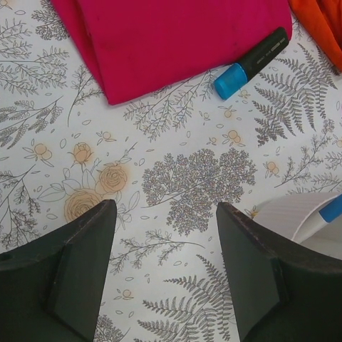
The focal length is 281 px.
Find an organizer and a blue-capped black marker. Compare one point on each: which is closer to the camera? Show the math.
Organizer: pixel (302, 213), depth ≈ 22.8 cm
Blue-capped black marker: pixel (251, 63), depth ≈ 30.4 cm
Compare the depths: 22.8 < 30.4
Closer to the camera: organizer
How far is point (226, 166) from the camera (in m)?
0.31
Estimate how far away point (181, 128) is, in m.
0.30
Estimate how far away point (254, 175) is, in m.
0.32
